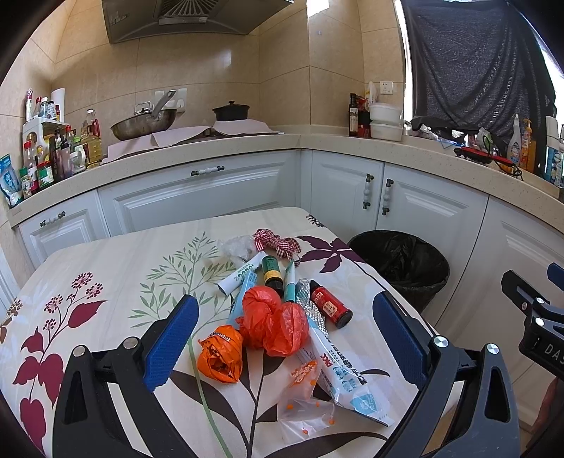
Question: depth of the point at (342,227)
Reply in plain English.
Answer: The estimated depth of the point at (342,227) from the camera is 82.1 cm.

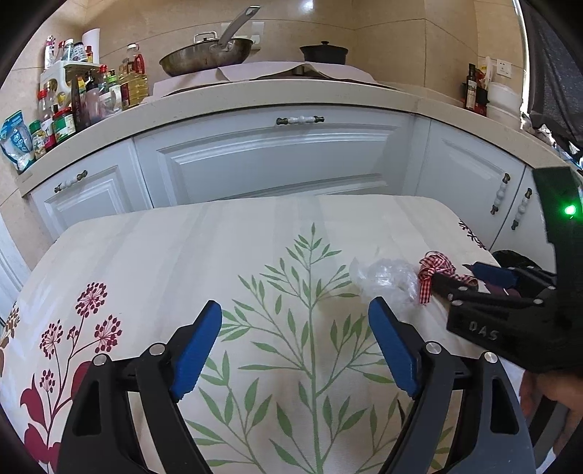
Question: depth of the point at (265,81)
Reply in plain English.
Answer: The estimated depth of the point at (265,81) from the camera is 38.0 cm.

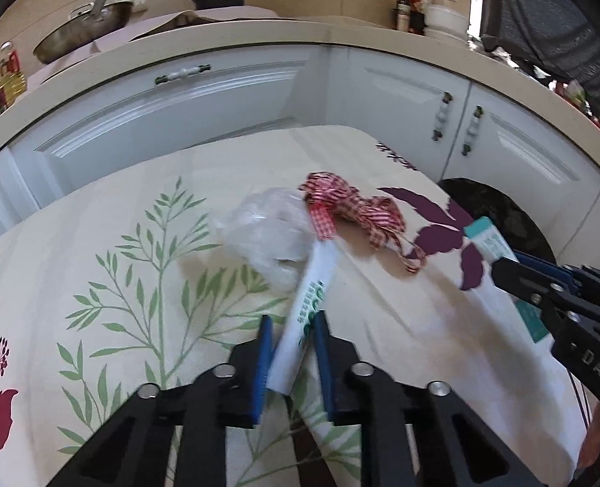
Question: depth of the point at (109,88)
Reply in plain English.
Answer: The estimated depth of the point at (109,88) from the camera is 30.2 cm.

